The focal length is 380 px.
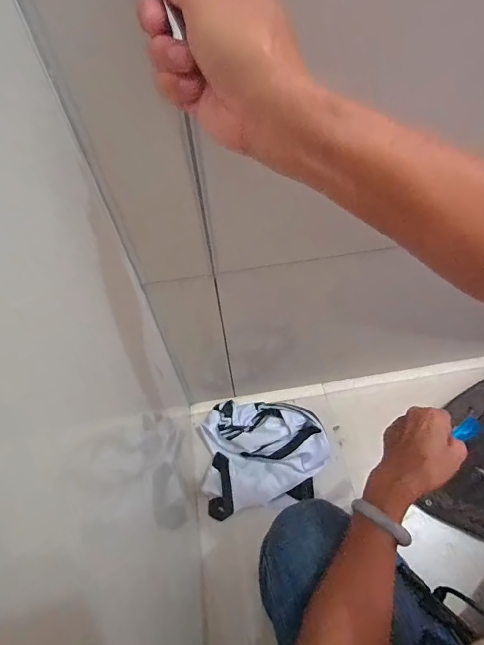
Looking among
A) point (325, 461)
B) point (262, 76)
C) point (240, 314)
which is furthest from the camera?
point (240, 314)

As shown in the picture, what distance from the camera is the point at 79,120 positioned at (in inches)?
11.71

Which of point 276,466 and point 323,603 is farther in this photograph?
point 276,466

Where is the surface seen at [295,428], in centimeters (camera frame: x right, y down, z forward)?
(10.1, 20.1, 71.2)

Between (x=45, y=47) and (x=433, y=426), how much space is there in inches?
18.78

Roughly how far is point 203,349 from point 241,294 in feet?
0.466

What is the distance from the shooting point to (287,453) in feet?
2.298

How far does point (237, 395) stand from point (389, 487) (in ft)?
1.459

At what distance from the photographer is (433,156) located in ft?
0.641

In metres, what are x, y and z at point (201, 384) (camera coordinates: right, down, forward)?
(-0.086, 0.132, 0.795)

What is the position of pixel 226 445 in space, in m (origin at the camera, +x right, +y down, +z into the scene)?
(-0.031, 0.241, 0.736)

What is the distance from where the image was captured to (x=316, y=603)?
35.9 cm

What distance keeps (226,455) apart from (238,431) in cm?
5.3

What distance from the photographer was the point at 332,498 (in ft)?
2.346

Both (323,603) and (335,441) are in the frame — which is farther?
(335,441)

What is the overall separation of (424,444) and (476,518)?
41.2 cm

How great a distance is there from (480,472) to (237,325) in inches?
21.35

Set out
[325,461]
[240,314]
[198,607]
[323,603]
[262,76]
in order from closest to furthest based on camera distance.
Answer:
1. [262,76]
2. [323,603]
3. [198,607]
4. [325,461]
5. [240,314]

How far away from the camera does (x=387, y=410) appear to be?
2.553 feet

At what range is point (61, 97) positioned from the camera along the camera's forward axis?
0.281 metres

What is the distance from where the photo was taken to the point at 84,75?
0.911 feet

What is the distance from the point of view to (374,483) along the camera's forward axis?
1.305ft
